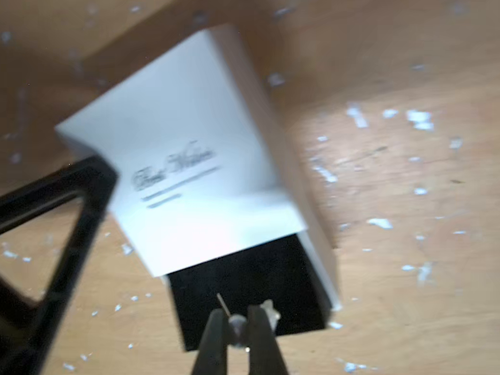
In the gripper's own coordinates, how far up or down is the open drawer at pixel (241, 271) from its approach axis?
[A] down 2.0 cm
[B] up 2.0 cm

[A]

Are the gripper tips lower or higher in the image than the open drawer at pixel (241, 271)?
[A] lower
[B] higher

[A]

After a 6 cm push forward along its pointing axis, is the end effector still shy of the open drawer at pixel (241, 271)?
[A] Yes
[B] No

[B]

